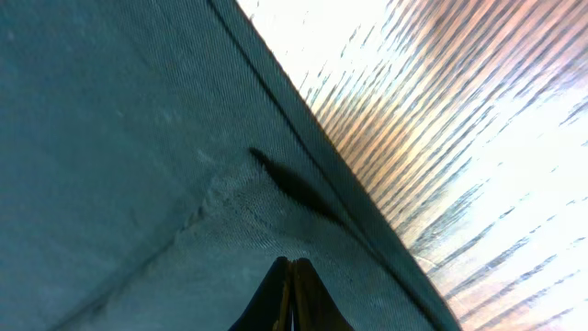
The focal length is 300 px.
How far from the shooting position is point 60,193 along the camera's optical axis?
0.531 ft

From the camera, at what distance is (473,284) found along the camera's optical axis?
4.30 inches

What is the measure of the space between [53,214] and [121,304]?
6.9cm

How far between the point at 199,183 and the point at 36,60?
0.088m

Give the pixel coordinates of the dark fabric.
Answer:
[138,138]

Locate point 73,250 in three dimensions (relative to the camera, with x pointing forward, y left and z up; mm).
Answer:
(182, 135, -53)

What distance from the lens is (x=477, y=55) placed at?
80 mm

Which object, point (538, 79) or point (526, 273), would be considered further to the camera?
point (526, 273)

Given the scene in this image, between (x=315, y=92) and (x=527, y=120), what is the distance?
0.200 feet

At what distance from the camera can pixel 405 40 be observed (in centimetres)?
8.3

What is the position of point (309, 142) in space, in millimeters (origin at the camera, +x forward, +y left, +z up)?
(105, -6, 7)

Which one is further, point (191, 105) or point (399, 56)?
point (191, 105)

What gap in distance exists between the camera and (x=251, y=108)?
0.106m

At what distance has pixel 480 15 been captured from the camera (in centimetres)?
7.6

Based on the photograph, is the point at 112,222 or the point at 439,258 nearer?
the point at 439,258

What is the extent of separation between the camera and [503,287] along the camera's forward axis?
0.348 feet

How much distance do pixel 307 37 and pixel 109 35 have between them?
75mm

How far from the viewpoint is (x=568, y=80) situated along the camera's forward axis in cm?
7.6
